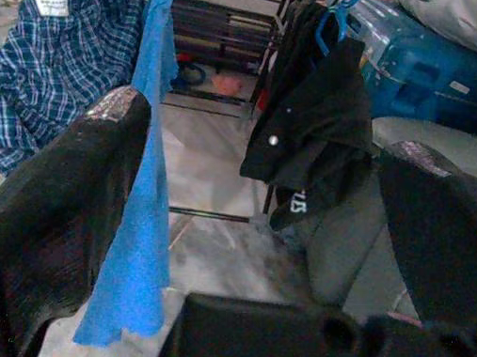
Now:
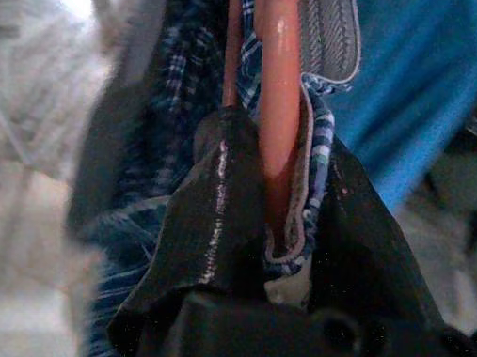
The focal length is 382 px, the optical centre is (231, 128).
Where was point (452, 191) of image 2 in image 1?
[316, 283]
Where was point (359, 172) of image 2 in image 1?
on the gripper
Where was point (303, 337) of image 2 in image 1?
on the gripper
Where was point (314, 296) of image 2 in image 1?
on the gripper
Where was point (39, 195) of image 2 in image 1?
out of view
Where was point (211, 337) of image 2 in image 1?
on the gripper
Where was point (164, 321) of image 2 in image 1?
on the gripper
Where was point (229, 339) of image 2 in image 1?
on the gripper
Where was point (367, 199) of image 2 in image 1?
on the gripper
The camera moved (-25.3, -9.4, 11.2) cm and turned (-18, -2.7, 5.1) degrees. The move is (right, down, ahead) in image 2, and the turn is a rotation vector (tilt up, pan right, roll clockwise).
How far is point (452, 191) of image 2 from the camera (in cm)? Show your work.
In image 1: (316, 283)
Lens distortion: small
Without the rotation = (316, 283) rotated by (18, 2.7, -5.1) degrees = (336, 148)
Parallax in x = 336 − 452 = -116 px
Pixels from centre = 336 − 231 = 105 px
Depth = (focal length × move right − pixels from centre × move ahead) / parallax = (382 × (-25.3) − 105 × 11.2) / (-116) = (-9664.6 − 1176) / (-116) = -10840.6 / (-116) = 93.5 cm
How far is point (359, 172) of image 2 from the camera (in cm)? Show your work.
In image 1: it moves with the camera, so can't triangulate
Estimated depth ≈ 7.1 cm
